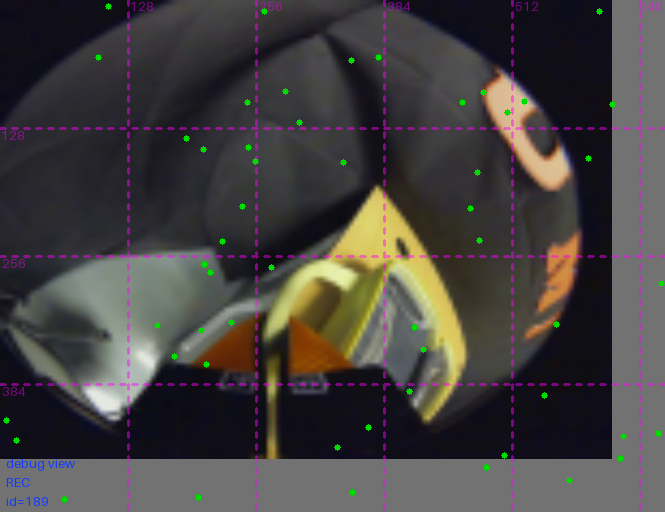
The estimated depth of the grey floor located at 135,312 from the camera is 50 centimeters.
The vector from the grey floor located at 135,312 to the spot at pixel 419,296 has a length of 87 centimeters.
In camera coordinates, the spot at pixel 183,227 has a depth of 66 centimeters.
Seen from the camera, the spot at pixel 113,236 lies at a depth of 42 centimeters.
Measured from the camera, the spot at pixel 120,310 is 46 centimeters away.
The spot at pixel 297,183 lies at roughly 61 centimeters from the camera.
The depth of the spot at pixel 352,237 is 34 centimeters.
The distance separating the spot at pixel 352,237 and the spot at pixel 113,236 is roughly 67 centimeters.
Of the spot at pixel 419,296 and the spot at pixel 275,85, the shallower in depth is the spot at pixel 419,296.
